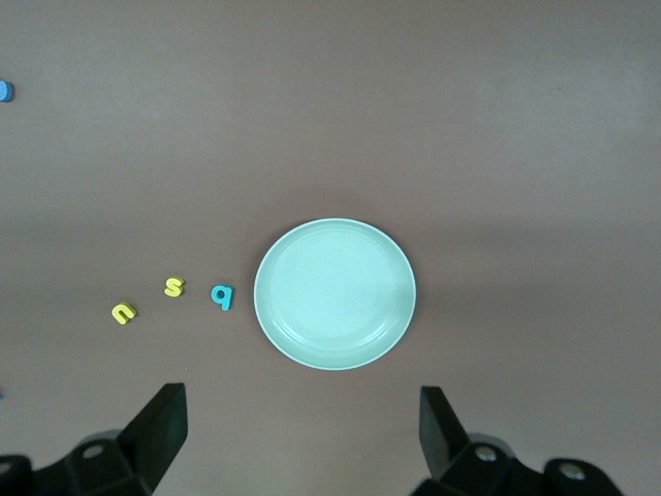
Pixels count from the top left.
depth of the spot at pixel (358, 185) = 48.1 centimetres
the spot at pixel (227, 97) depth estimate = 45.4 centimetres
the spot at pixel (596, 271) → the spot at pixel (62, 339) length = 70.6 centimetres
